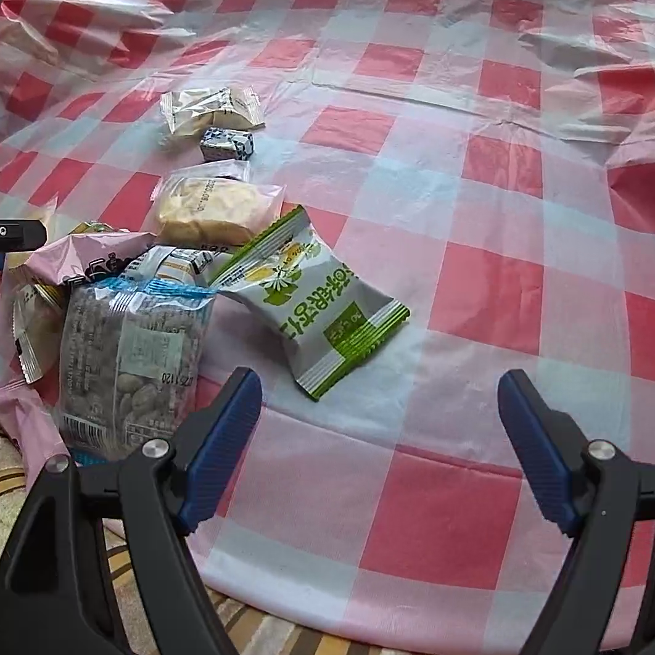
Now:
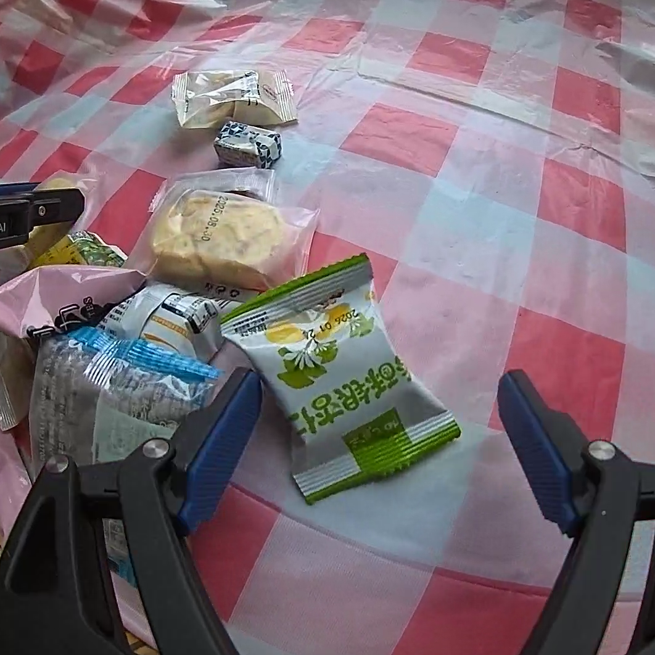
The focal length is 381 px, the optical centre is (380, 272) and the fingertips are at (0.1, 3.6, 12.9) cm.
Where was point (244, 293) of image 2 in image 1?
[232, 248]
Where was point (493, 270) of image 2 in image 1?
[425, 218]
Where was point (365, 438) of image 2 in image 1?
[340, 332]
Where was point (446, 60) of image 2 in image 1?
[386, 64]
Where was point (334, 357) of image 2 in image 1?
[300, 275]
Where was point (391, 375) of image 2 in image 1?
[344, 277]
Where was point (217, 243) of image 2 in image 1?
[209, 211]
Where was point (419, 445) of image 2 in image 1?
[381, 328]
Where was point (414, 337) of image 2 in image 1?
[363, 267]
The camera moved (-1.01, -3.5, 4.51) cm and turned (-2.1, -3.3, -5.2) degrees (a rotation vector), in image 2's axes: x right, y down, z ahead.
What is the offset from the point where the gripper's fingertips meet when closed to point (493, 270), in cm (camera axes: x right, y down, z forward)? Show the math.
Same point in image 1: (425, 218)
Lens distortion: small
Without the rotation = (425, 218) rotated by (2.1, 3.3, 5.2) degrees = (453, 209)
Shift in y = 209 - 270 = -61 px
Pixels from centre = 209 - 272 = -63 px
Depth = (focal length × move down - pixels from centre × move ahead) / shift = (381 × (-3.5) - (-63) × 4.51) / (-61) = (-1333.5 - (-284.13)) / (-61) = -1049.37 / (-61) = 17.2 cm
Right of the camera = (x - centre x) × depth / focal length = (493 - 380) × 17.2 / 381 = 5.1 cm
Down from the camera = (y - centre y) × depth / focal length = (270 - 272) × 17.2 / 381 = -0.1 cm
From the fingertips = (right, down, depth) - fingertips = (5.1, -0.1, 17.2) - (0.1, 3.6, 12.9) = (5.0, -3.7, 4.3) cm
Between the fingers? no
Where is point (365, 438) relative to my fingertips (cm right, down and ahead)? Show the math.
Same point in image 1: (340, 332)
Lens distortion: too large to triangulate
Estimated depth ≈ 11.6 cm
Right of the camera ≈ -0.5 cm
Down from the camera ≈ 5.4 cm
From the fingertips = (right, down, depth) - fingertips = (-0.5, 5.4, 11.6) - (0.1, 3.6, 12.9) = (-0.6, 1.8, -1.3) cm
Between the fingers? maybe
